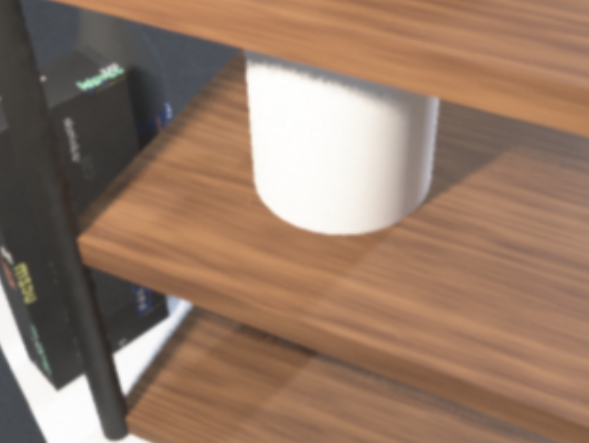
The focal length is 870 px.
As for pixel <373, 398> and pixel <83, 225>, the farther away is pixel <373, 398>.
Pixel <571, 195> lies at roughly 424 mm from the camera.
From pixel <83, 225> to pixel <100, 180> it is 65 mm.
The distance from the camera to pixel <206, 249> comes out to 403 mm.
